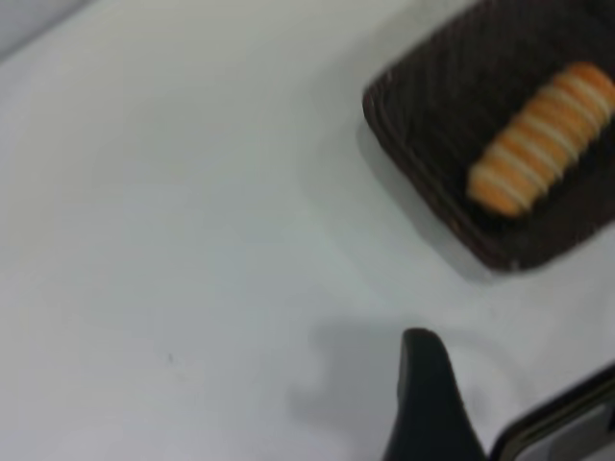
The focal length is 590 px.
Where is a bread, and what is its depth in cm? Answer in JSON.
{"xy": [545, 139], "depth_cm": 47.4}
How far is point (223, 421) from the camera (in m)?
0.543
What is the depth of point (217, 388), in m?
0.548
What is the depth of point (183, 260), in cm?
56.8
